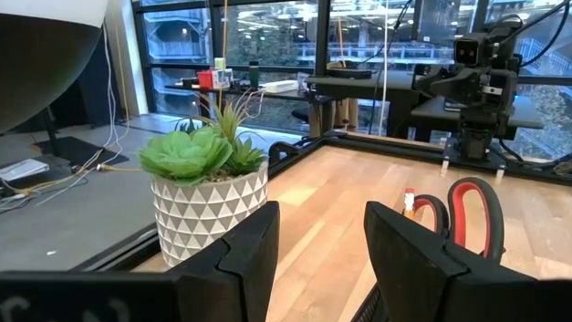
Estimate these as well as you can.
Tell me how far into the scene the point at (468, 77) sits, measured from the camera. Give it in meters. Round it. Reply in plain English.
The point at (468, 77) has a depth from the camera of 0.49 meters.
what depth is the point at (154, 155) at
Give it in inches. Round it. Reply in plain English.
The point at (154, 155) has a depth from the camera of 12 inches.
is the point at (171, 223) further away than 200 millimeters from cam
yep
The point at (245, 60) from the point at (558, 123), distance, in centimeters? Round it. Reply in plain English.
Measured point to point, the point at (245, 60) and the point at (558, 123) are 326 centimeters apart.
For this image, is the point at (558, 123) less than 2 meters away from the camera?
nope
